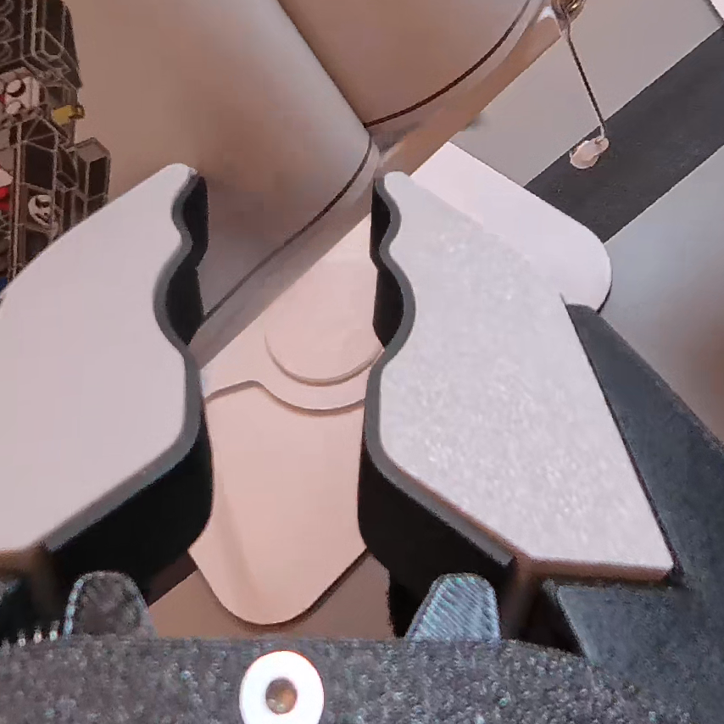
Quick one: depth of pixel x=64, y=425? Spell it out.
three inches
Quick one: depth of pixel x=253, y=524? Spell it out.
twelve inches
Quick one: depth of pixel x=452, y=405? Spell it out.
three inches
Quick one: depth of pixel x=360, y=335? Spell it out.
thirteen inches
Quick one: depth of pixel x=321, y=197? Spell it out.
six inches
Quick one: depth of pixel x=420, y=294? Spell it out.
four inches
Pixel x=654, y=181: more than 24 inches from the lens or not? Return a boolean.
false
